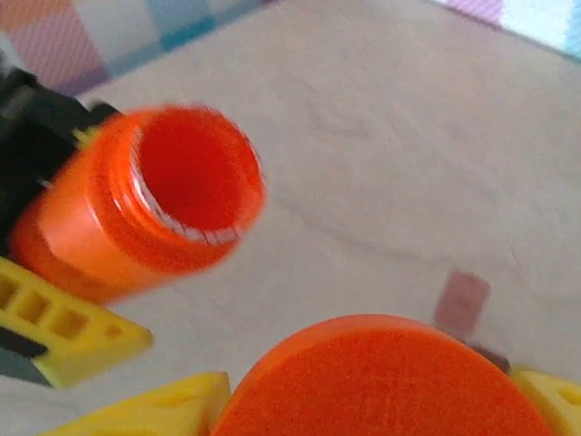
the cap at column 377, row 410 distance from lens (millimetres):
65
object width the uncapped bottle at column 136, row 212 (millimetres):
48
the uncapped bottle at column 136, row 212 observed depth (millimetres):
132
